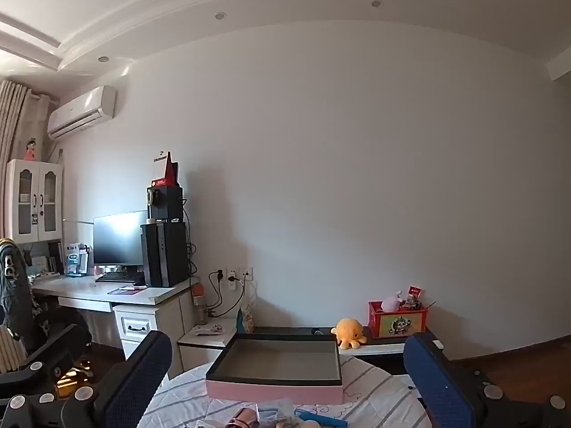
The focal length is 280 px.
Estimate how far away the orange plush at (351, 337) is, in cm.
151.9
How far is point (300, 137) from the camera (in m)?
1.647
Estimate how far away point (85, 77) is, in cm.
169.4
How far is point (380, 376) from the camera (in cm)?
57.6
